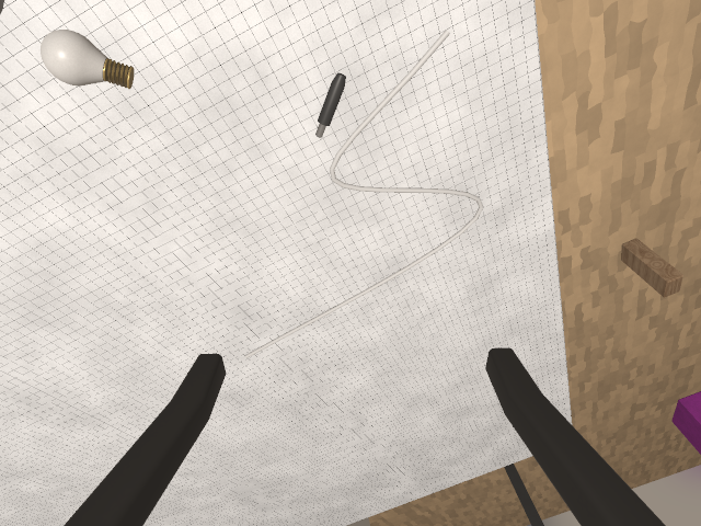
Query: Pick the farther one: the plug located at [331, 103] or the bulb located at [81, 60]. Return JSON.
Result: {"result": "plug"}
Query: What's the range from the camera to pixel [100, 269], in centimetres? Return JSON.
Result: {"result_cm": 34.2}
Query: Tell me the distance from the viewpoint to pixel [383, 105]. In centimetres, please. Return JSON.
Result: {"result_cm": 29.4}
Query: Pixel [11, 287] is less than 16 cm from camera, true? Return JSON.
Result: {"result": false}
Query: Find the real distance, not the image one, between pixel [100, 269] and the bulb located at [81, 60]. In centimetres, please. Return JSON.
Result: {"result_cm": 18.1}
